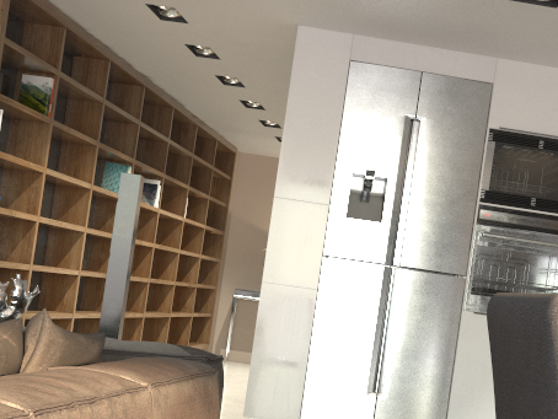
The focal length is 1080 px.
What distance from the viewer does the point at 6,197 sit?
729 cm

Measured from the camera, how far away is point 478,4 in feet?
18.0

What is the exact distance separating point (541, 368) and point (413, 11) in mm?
4922

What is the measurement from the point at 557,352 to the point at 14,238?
6.52 meters

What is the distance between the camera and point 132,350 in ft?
11.2

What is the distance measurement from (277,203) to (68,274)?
2319 mm

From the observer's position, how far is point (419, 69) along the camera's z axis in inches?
257

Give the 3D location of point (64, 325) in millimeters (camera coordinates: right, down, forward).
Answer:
(-1565, 856, 8103)

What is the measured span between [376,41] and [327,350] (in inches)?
73.9

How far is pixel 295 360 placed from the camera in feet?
21.0

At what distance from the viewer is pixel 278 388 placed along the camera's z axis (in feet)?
21.0

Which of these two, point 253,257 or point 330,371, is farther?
point 253,257

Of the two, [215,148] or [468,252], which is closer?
[468,252]

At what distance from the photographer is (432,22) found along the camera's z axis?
19.7 feet

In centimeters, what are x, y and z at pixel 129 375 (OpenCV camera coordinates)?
(-36, 40, 265)

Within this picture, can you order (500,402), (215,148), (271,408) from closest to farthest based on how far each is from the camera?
(500,402) < (271,408) < (215,148)

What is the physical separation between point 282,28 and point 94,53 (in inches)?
75.0

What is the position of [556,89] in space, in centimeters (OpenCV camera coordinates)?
(169, -73, 652)

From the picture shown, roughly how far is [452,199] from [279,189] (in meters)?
1.04

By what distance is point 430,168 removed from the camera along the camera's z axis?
255 inches

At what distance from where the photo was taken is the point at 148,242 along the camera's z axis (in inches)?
385

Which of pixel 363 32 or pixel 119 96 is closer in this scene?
pixel 363 32

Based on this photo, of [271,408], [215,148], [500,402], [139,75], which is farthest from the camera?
[215,148]
